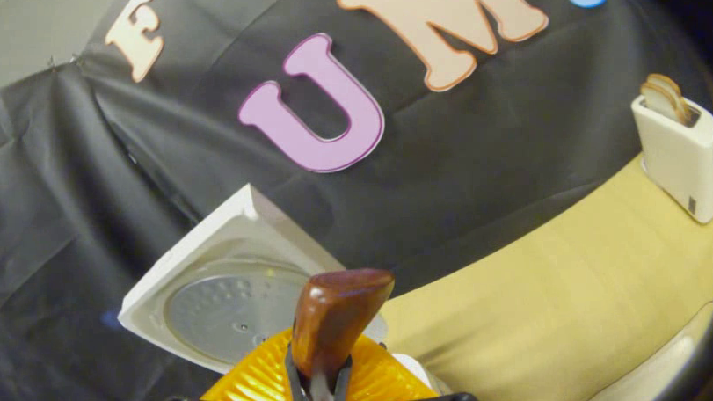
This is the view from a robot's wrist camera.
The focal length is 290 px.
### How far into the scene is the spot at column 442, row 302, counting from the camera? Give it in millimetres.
512

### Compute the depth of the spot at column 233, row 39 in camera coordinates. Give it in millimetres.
483

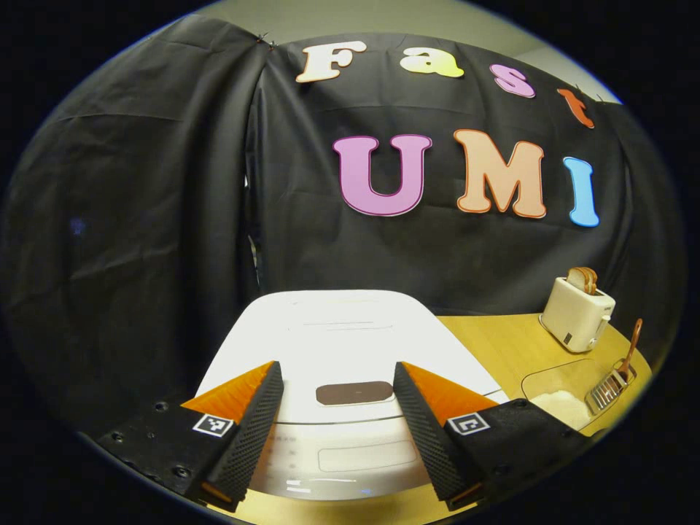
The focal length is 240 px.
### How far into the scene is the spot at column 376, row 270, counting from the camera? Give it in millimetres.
710

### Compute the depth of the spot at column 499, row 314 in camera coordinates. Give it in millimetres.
650

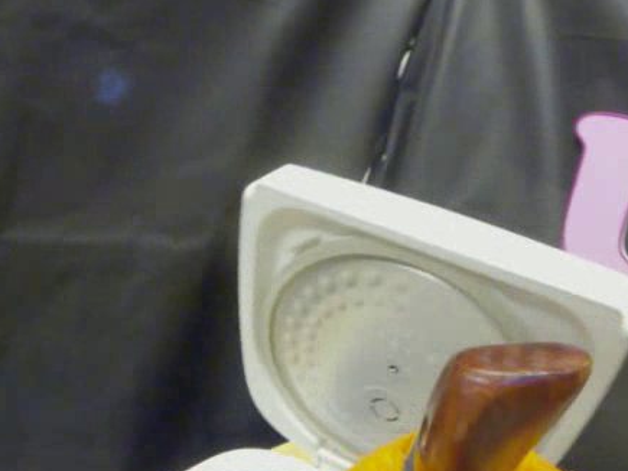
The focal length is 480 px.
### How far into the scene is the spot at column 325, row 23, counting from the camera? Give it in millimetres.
768

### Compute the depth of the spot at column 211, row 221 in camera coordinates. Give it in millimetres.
767

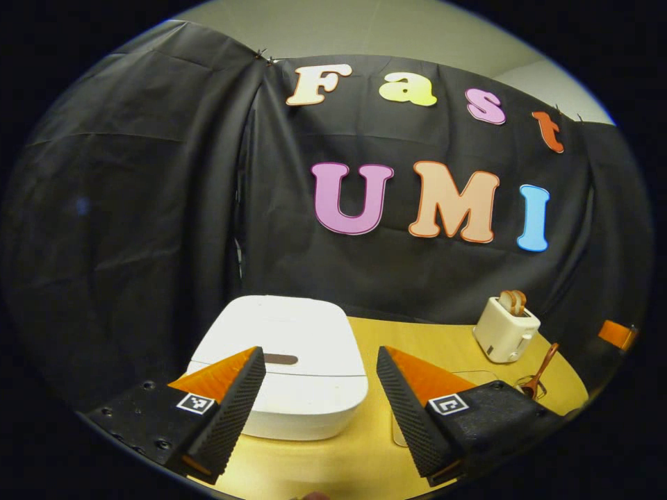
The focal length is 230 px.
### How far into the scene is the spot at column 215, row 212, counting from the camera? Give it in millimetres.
691

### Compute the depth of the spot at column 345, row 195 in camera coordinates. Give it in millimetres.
773

